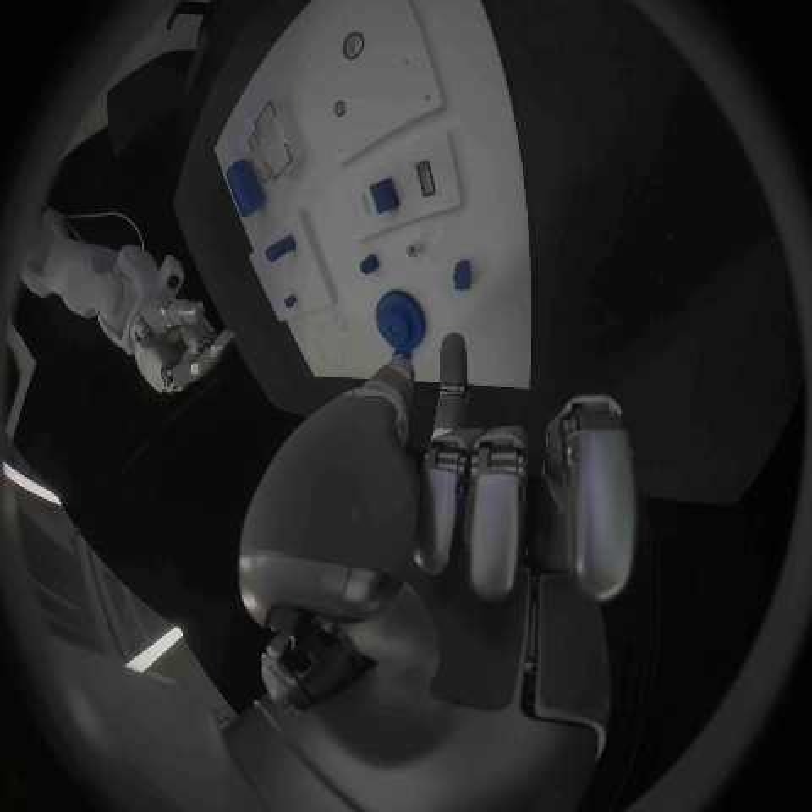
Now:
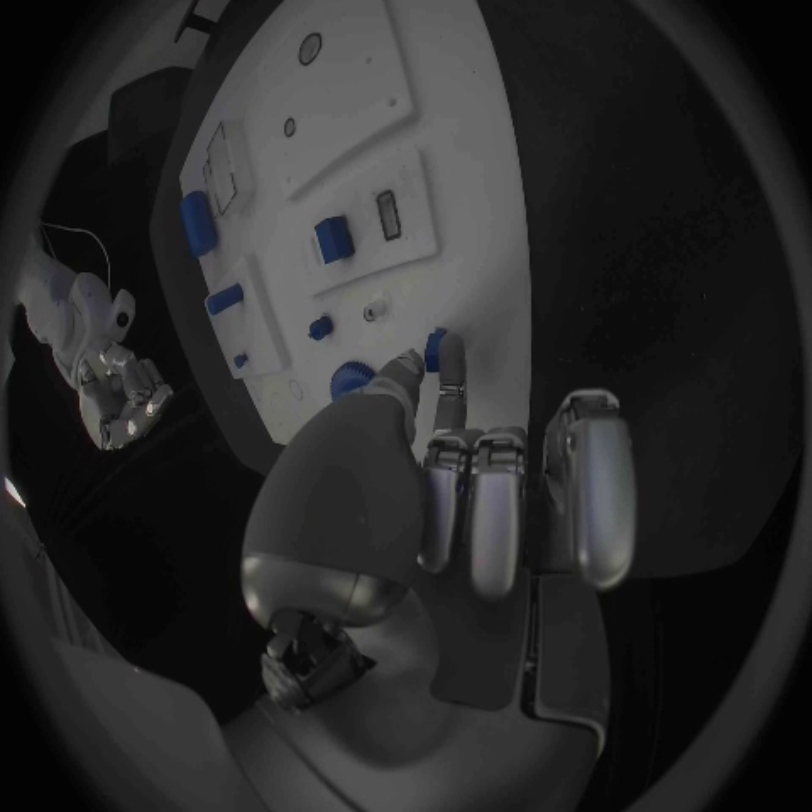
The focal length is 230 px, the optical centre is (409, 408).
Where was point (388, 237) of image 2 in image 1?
[425, 194]
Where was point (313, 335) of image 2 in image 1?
[363, 270]
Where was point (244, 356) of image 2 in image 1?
[293, 297]
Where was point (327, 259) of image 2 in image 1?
[378, 211]
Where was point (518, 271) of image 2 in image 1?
[519, 217]
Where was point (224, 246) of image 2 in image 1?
[271, 206]
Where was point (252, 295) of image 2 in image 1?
[305, 243]
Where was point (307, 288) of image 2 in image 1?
[357, 234]
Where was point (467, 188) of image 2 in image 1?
[482, 159]
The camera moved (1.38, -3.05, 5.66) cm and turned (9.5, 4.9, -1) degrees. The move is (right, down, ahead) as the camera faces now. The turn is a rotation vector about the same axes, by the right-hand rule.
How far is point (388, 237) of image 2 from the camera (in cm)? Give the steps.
In image 1: (425, 194)
Lens distortion: too large to triangulate
Depth by eye: about 12.3 cm
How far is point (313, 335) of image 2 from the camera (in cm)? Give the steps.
In image 1: (363, 270)
Lens distortion: too large to triangulate
Depth by eye: about 17.5 cm
